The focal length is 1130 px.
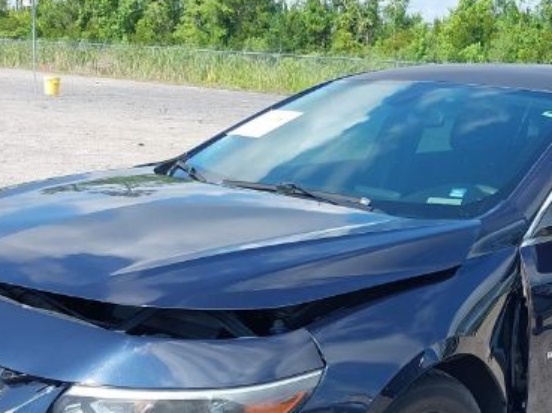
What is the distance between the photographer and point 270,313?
9.67ft

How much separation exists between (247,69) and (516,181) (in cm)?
3492

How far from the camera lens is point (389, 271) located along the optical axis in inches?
127

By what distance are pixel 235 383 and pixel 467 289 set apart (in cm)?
94

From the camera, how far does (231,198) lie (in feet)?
12.8

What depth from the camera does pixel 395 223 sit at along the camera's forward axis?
3540mm

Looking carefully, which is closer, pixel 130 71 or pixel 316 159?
pixel 316 159

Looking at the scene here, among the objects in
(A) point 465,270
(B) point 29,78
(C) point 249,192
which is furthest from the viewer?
(B) point 29,78

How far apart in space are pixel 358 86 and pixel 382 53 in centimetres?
4196

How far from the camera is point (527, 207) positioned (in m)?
3.73

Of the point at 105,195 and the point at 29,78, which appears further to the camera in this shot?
the point at 29,78

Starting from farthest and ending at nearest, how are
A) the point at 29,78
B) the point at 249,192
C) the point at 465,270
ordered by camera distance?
the point at 29,78, the point at 249,192, the point at 465,270

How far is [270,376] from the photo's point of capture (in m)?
2.83

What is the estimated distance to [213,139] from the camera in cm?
504

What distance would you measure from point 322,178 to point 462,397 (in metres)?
1.15

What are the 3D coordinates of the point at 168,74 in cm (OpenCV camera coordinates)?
(-379, -467, 4139)

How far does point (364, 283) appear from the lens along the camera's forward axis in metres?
3.13

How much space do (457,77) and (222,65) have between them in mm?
35277

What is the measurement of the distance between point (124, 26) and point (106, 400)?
60.7 m

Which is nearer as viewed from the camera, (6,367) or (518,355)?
(6,367)

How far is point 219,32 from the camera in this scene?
55211mm

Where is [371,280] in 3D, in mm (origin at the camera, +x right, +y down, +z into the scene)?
(269, 207, 3159)

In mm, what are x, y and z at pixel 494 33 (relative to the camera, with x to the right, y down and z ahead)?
(8578, -6778, 44474)
